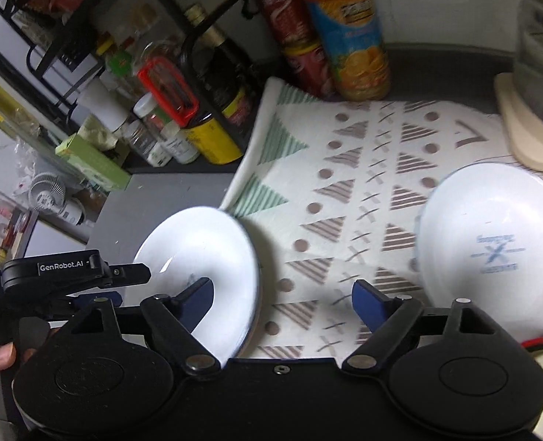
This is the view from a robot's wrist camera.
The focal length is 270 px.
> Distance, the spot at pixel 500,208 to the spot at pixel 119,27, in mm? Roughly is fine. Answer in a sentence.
Taking depth into account, the spot at pixel 500,208 and the spot at pixel 119,27 are 637 millimeters apart.
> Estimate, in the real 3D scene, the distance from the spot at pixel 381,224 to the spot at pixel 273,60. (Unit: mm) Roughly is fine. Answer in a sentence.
distance from the spot at pixel 381,224 to the spot at pixel 273,60 is roughly 283 millimeters
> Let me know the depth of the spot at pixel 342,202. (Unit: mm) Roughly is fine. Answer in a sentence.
Seen from the camera, the spot at pixel 342,202 lies at a depth of 281 millimeters.
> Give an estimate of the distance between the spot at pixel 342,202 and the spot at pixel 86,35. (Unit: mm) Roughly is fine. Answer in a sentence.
The 3D distance between the spot at pixel 342,202 and the spot at pixel 86,35 comes to 597 millimeters.
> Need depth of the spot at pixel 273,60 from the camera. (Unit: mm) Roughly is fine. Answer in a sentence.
In camera coordinates, the spot at pixel 273,60 has a depth of 356 millimeters.
